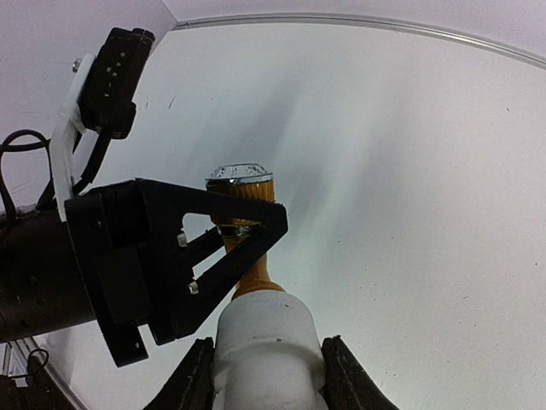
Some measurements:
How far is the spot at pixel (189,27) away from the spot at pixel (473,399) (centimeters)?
about 74.6 centimeters
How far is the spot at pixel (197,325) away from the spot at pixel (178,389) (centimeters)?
about 5.4 centimeters
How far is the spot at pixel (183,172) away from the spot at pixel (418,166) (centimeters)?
about 29.3 centimeters
